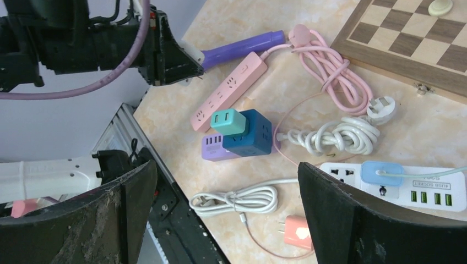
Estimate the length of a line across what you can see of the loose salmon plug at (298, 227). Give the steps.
True size ≈ 4.4 cm
Endpoints: (298, 215), (298, 246)
Size in pixels = 246 - 215 = 31 px
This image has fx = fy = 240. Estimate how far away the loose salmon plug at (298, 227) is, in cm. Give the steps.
Depth = focal length × true size / size in pixels = 240 × 4.4 / 31 = 34.1 cm
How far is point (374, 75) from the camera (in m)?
0.367
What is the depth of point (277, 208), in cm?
40.4
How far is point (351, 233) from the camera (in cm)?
8.3
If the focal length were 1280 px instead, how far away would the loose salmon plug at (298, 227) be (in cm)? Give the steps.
Depth = focal length × true size / size in pixels = 1280 × 4.4 / 31 = 181.7 cm
